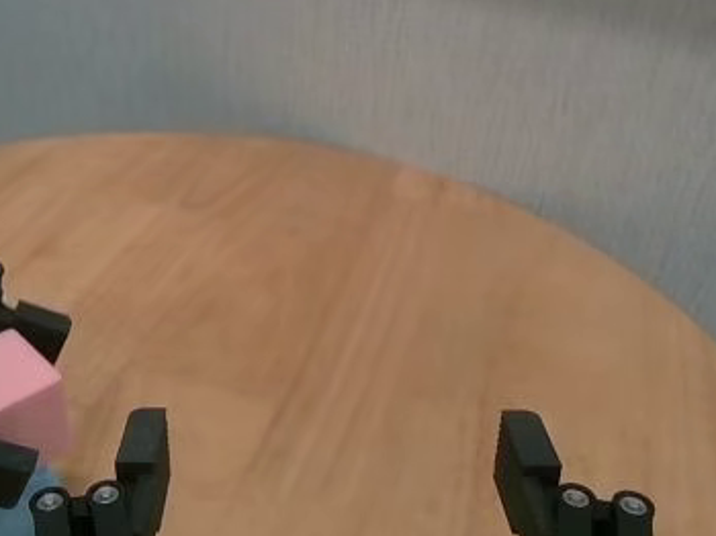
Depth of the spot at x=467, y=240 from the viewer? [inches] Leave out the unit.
18.6
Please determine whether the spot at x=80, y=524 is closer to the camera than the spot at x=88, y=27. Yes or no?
yes
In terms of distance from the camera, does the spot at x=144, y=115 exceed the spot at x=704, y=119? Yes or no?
yes
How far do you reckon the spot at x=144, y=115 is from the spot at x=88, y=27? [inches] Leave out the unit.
3.3
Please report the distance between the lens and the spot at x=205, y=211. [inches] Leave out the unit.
18.9
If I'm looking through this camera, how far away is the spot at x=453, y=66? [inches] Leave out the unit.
19.5
